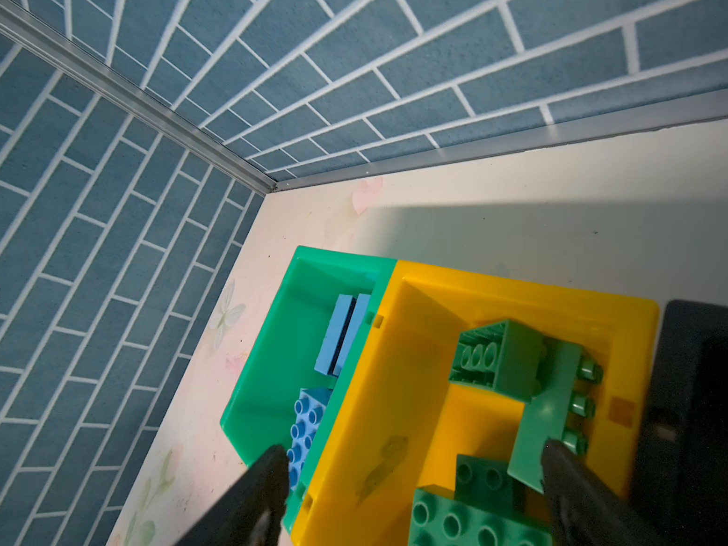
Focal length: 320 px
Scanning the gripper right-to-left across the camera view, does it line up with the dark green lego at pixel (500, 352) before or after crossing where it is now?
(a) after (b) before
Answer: b
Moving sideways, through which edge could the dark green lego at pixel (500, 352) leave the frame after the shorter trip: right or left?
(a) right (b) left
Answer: a
